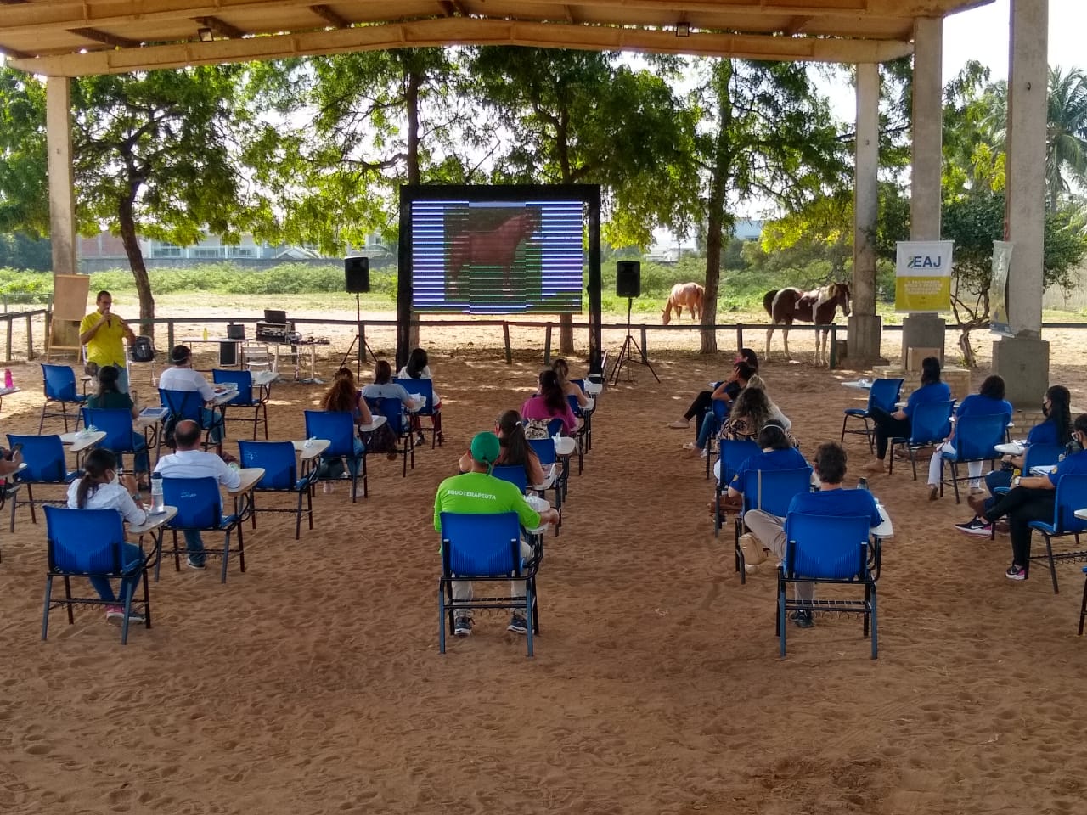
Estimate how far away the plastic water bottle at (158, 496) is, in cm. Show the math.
Edge pixels: (157, 473), (157, 514)
Real size: about 25.4 cm
Apparent size = 514 - 473 = 41 px
Focal length: about 1210 px
Distance from the camera = focal length * real size / apparent size = 1210 * 25.4 / 41 = 749.6 cm
